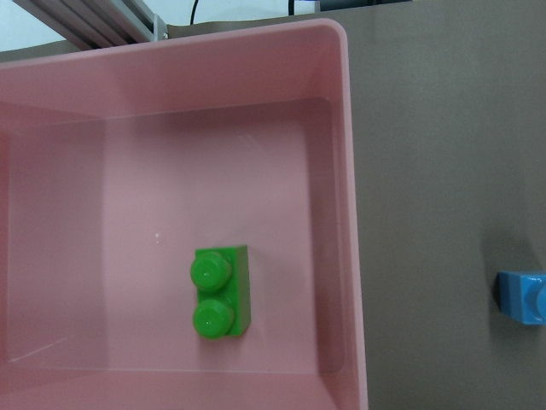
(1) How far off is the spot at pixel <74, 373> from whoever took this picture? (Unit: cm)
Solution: 33.4cm
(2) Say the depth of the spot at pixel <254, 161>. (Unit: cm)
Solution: 32.9cm
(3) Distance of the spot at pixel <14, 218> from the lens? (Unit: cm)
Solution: 36.3cm
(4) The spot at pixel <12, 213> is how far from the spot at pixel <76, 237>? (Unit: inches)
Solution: 2.8in
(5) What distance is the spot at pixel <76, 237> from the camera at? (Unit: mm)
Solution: 350mm
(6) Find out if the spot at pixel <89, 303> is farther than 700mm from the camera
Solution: no
